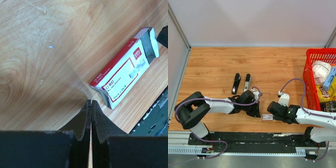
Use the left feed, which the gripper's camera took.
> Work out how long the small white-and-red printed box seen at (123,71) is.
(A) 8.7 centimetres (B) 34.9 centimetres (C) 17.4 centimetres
(A)
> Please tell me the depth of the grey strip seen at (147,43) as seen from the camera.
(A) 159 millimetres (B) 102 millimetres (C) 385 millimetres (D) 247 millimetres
(A)
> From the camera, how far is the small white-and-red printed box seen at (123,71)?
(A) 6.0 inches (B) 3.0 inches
(A)
